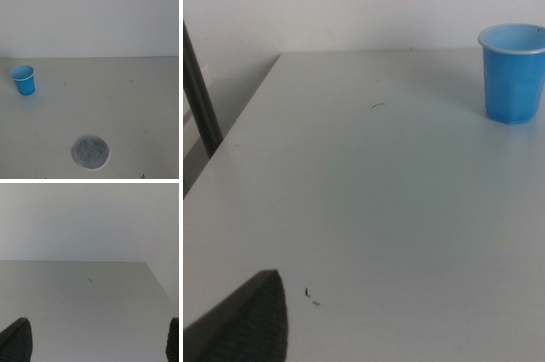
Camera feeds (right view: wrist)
Looking down the gripper's axis, the fingertips are behind the dark pole @ <187, 74> by 0.32 meters.
To center on the dark pole @ <187, 74>, the arm must translate left.
